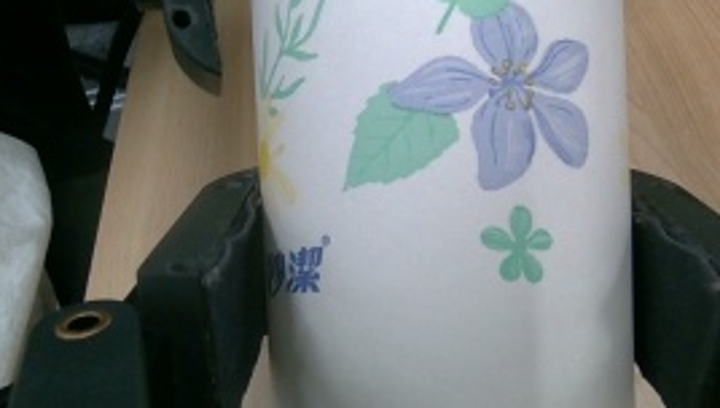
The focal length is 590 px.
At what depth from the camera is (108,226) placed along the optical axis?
27.6 centimetres

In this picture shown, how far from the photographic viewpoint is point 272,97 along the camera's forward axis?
0.275ft

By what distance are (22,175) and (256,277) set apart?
0.26 m

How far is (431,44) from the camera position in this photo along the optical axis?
0.07 meters

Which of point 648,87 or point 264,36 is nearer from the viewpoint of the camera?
point 264,36

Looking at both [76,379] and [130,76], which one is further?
[130,76]

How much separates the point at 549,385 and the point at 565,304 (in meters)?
0.01

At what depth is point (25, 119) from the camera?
1.140 feet

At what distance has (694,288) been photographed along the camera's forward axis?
0.232ft

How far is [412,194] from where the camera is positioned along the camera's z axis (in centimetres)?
7.3

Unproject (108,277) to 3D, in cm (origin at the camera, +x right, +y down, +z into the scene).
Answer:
(-10.9, 3.2, 26.0)

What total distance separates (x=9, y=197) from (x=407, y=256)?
272 mm

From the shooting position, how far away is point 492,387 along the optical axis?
72 mm

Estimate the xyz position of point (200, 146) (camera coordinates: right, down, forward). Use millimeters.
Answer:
(-80, -29, 296)

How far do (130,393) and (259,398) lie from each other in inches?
6.53

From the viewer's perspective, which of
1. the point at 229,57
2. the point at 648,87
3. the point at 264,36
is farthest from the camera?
the point at 229,57

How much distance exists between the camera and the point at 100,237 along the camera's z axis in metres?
0.27

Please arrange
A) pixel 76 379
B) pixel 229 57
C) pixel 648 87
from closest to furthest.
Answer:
pixel 76 379, pixel 648 87, pixel 229 57

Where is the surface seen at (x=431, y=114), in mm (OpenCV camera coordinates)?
(9, -11, 72)

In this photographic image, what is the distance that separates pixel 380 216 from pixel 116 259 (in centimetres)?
22.1

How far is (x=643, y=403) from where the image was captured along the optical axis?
0.19 m

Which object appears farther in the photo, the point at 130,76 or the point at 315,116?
the point at 130,76

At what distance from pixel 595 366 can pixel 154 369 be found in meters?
0.06
